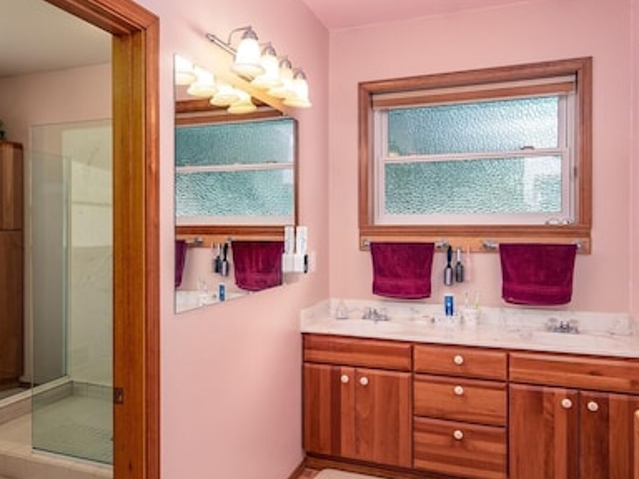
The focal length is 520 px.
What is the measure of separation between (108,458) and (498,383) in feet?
6.51

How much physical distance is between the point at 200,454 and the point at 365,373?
44.5 inches

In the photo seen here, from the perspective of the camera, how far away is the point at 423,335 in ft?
8.82

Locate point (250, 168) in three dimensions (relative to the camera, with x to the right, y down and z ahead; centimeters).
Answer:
(-32, -32, 232)

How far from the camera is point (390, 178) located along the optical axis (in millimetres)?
3196

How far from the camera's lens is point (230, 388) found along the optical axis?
2056 millimetres

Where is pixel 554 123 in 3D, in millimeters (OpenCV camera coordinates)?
(1287, -636, 2932)

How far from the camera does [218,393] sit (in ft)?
6.45

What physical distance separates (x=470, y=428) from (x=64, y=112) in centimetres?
352

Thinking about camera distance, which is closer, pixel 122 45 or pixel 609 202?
pixel 122 45

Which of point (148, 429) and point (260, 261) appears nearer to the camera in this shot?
point (148, 429)

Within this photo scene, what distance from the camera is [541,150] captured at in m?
2.93

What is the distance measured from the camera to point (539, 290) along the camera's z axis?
9.07 feet

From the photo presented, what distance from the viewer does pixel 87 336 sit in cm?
300

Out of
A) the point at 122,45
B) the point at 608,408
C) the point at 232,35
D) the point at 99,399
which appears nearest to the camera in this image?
the point at 122,45

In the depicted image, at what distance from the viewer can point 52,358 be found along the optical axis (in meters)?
3.18

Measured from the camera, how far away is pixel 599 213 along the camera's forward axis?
2.79 metres

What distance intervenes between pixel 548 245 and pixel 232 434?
1.84 metres

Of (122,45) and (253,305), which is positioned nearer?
(122,45)

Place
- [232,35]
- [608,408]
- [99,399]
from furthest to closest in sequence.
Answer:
[99,399]
[608,408]
[232,35]

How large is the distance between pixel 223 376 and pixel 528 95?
2.21m

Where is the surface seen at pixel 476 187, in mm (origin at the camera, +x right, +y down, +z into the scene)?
(894, -300, 3030)

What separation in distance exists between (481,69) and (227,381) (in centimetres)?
216
